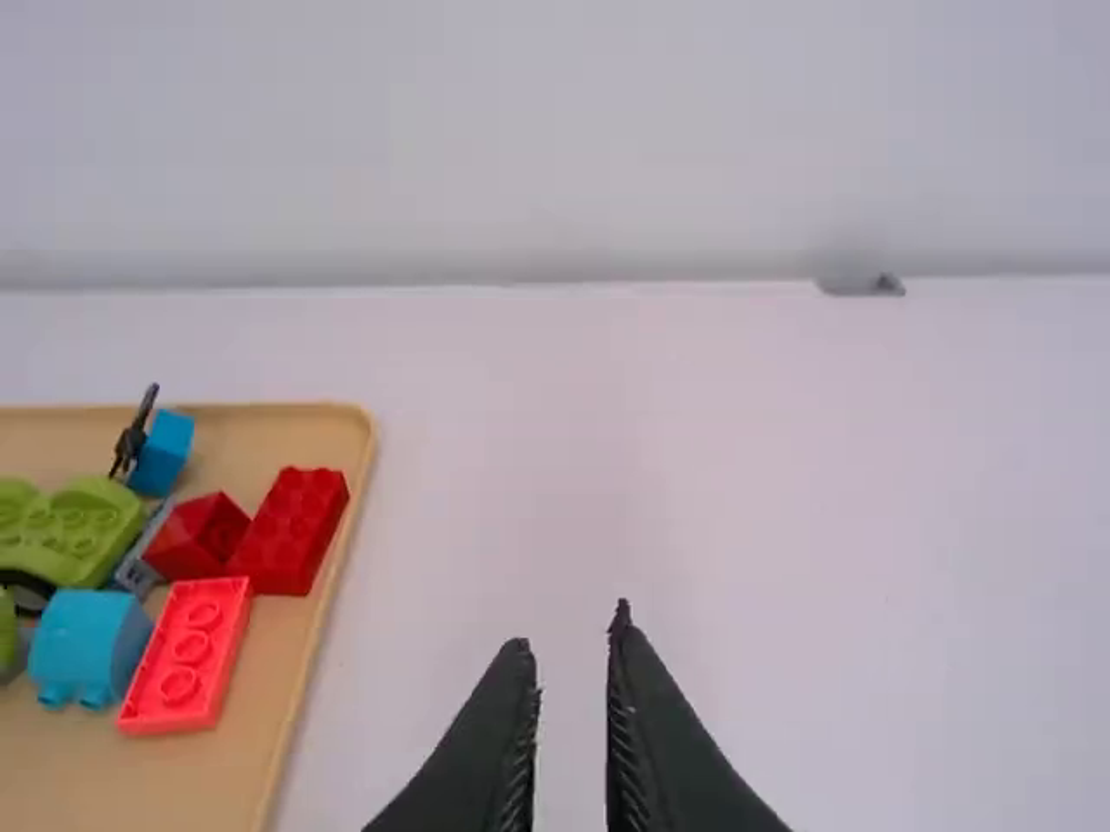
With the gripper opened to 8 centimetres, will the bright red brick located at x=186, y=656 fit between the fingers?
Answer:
yes
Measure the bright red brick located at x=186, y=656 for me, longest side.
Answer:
6.3 centimetres
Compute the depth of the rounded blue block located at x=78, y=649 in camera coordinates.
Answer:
24.9 centimetres
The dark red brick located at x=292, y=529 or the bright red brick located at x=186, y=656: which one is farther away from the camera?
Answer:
the dark red brick
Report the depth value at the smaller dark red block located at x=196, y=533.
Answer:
29.0 centimetres
